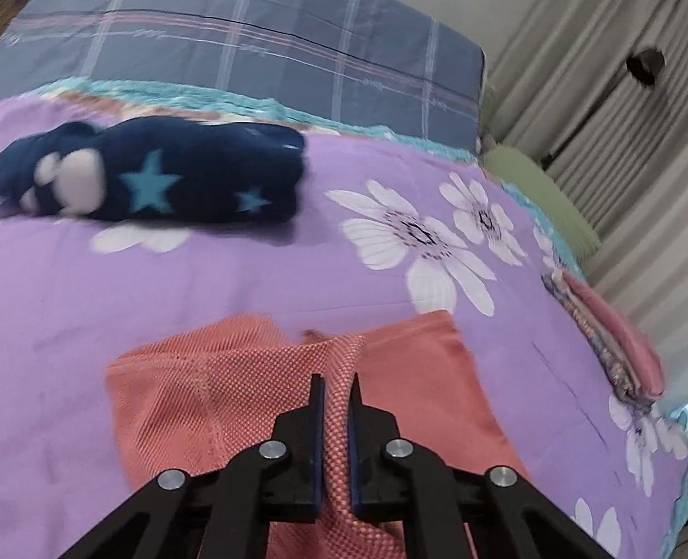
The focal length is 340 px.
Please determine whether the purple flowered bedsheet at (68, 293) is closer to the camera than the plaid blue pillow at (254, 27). yes
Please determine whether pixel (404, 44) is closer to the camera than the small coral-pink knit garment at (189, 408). no
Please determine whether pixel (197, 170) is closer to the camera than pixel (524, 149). yes
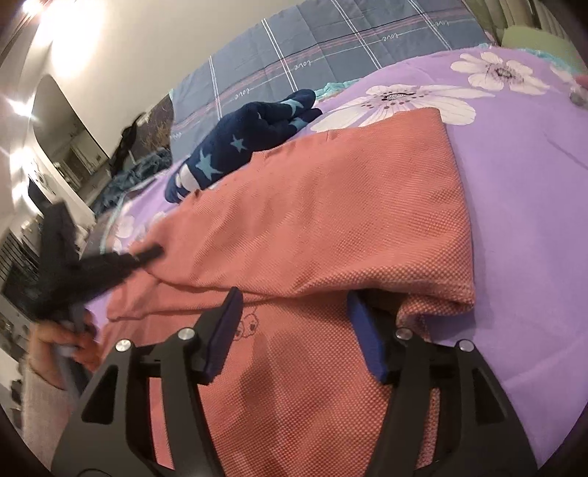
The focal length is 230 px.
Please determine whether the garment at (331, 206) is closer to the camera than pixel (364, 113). yes
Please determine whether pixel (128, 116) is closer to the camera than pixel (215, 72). no
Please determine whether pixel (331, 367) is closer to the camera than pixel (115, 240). yes
